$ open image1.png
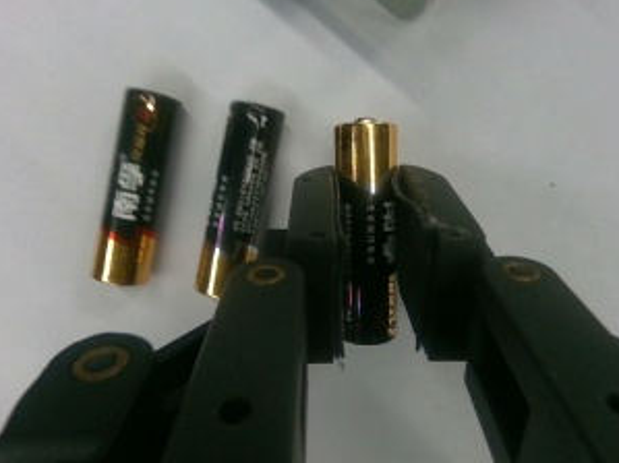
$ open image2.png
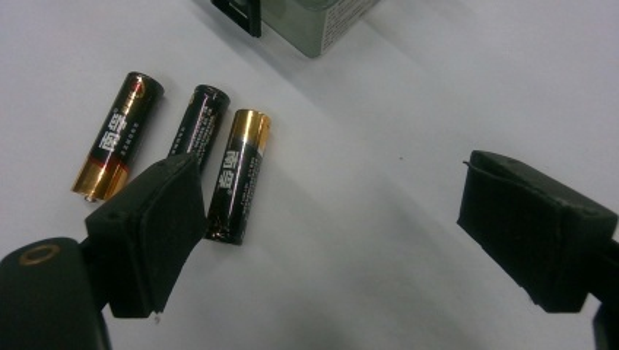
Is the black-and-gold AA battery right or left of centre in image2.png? left
